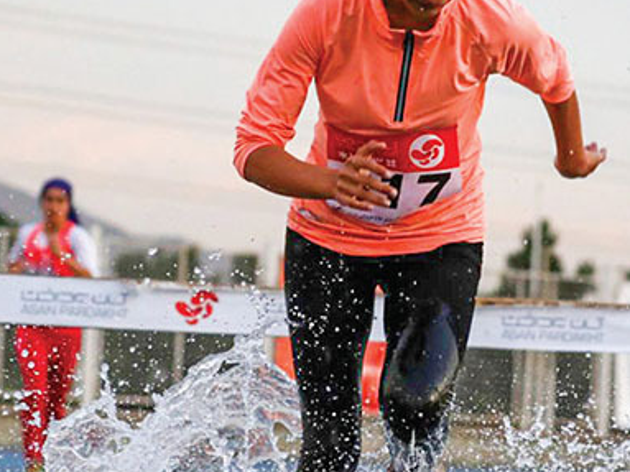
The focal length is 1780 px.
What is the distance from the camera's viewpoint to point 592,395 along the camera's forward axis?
17935 millimetres

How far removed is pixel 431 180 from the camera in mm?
4738

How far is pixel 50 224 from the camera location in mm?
11004

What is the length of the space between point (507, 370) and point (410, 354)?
13574mm

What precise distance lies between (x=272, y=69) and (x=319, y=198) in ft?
1.30

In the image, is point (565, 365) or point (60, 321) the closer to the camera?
point (60, 321)

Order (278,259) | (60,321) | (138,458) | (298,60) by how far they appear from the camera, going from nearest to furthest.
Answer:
(298,60) → (138,458) → (60,321) → (278,259)

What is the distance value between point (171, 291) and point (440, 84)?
4.69 m

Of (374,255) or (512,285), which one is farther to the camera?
(512,285)

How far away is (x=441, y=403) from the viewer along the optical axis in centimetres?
471

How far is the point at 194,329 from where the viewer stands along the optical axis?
799cm

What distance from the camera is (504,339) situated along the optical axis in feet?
30.4

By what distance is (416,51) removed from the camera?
4569 millimetres

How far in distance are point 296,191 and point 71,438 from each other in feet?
5.28

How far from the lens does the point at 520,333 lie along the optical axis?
368 inches

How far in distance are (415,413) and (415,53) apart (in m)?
0.93

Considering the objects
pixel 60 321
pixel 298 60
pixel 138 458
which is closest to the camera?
pixel 298 60

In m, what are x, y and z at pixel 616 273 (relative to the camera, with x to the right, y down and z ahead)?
(3.19, 0.40, 18.84)

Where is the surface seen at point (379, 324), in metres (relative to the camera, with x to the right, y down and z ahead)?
(0.28, 0.39, 7.78)

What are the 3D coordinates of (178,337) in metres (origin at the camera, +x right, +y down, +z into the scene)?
(-1.32, 0.99, 17.26)

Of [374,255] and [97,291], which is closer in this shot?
[374,255]

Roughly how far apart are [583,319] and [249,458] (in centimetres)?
388

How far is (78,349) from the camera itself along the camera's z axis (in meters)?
10.3
